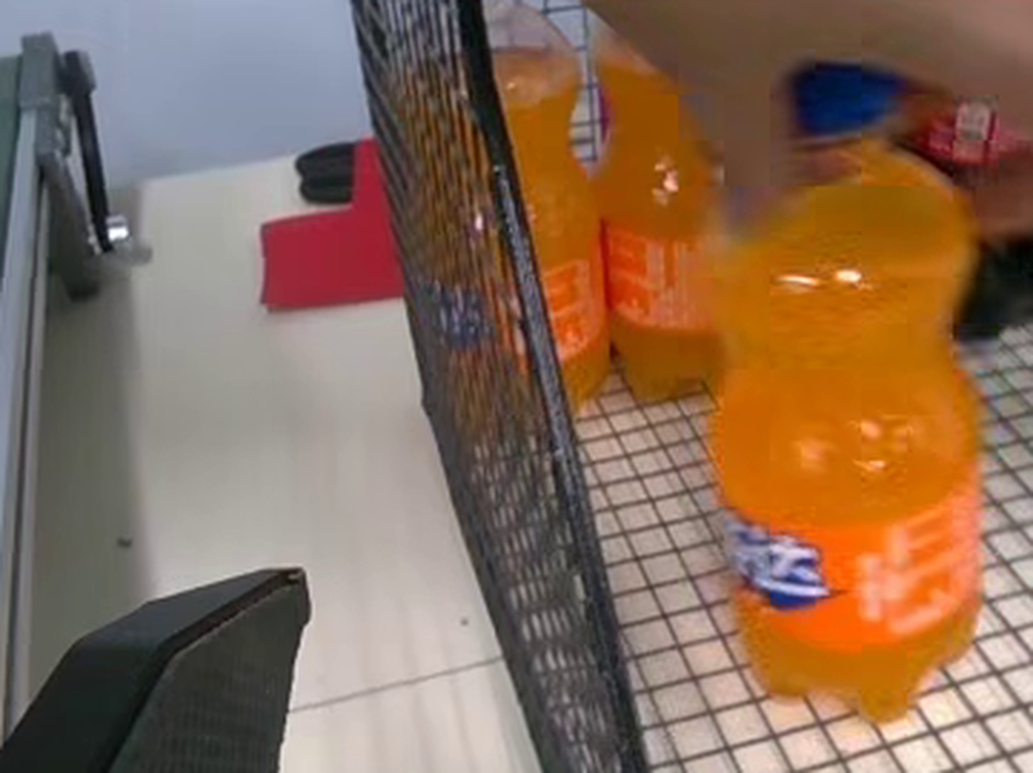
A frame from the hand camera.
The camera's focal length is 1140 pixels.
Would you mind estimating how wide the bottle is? 2.3 in
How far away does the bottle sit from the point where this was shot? 9.3 in
